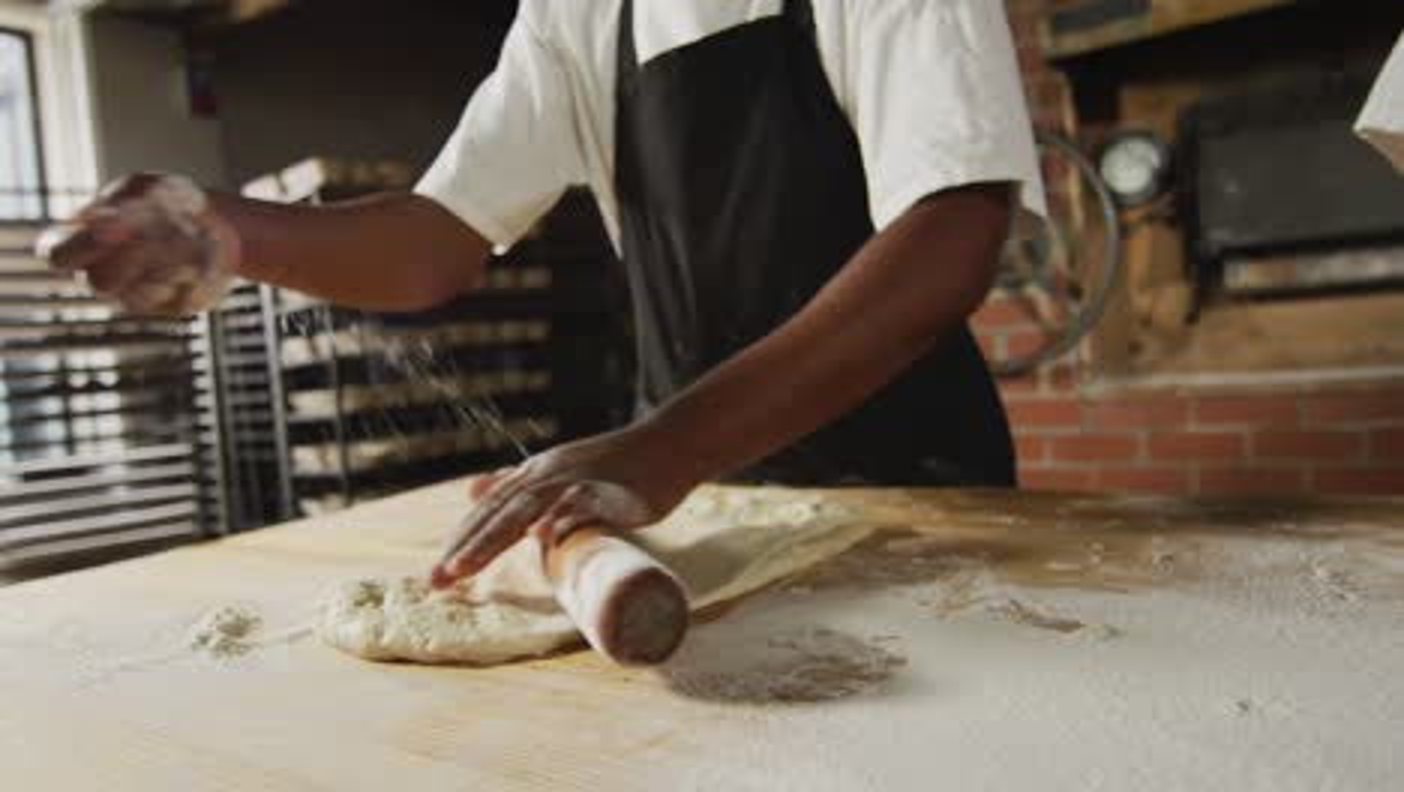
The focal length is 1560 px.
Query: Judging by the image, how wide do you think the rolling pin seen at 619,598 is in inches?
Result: approximately 2.5 inches
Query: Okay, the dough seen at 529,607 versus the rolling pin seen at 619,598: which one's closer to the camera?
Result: the rolling pin
